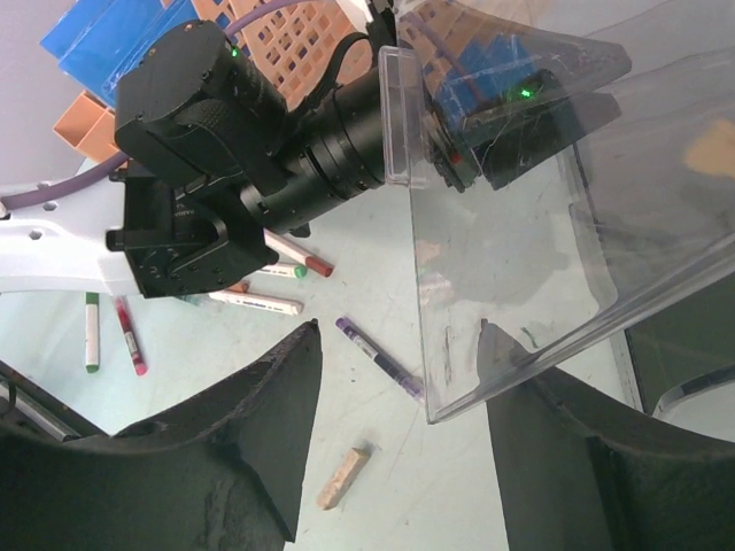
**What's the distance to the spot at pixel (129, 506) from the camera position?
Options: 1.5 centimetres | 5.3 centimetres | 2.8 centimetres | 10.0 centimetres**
5.3 centimetres

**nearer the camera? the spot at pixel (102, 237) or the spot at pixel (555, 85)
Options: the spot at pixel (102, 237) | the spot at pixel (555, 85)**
the spot at pixel (555, 85)

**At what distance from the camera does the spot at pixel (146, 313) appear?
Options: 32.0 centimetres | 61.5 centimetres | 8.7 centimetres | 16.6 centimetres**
61.5 centimetres

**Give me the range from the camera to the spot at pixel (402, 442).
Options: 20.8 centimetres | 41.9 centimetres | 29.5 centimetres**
41.9 centimetres

